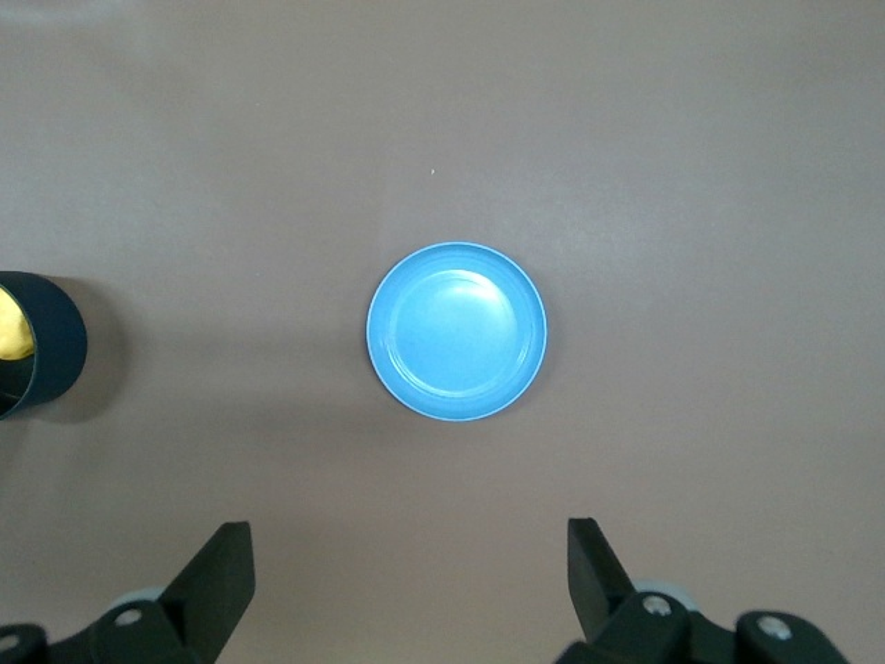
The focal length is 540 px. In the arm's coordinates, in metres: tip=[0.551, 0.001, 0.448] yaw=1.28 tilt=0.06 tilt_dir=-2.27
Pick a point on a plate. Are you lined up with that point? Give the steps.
Plate: pixel (457, 325)
Going straight down, the gripper lands at: (455, 351)
Gap right in the picture ≈ 0.002 m
Gap up in the picture ≈ 0.029 m
Picture right, in the arm's axes = (cos(yaw), sin(yaw)) = (cos(1.28), sin(1.28)) = (0.287, 0.958)
Picture up, in the arm's axes = (-sin(yaw), cos(yaw)) = (-0.958, 0.287)
Move = gap right · picture right + gap up · picture up = 0.002 · (0.287, 0.958) + 0.029 · (-0.958, 0.287) = (-0.027, 0.010) m
Target = tip + move = (0.551, 0.001) + (-0.027, 0.010) = (0.524, 0.011) m
Length of the move = √((-0.027)² + 0.010²) = 0.029 m
Lined up (within 0.02 m)? 0.029 ≥ 0.02, so no
